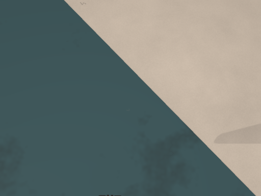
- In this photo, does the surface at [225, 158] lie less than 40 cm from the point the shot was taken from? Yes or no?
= yes
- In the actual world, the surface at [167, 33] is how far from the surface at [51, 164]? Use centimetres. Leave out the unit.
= 13
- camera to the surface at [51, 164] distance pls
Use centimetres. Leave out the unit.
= 16
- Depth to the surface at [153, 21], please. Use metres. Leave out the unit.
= 0.20
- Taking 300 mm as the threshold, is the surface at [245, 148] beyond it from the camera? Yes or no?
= no
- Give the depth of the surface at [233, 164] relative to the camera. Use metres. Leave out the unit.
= 0.17
